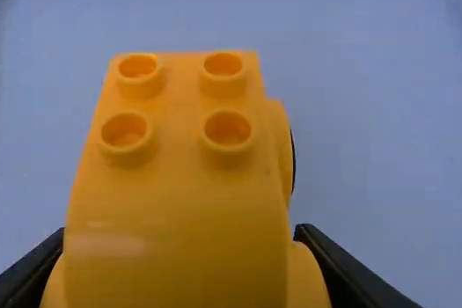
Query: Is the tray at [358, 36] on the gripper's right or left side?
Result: right
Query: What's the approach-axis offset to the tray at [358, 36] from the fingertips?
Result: about 12 cm
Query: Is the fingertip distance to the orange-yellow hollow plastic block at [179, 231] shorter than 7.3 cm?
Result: yes
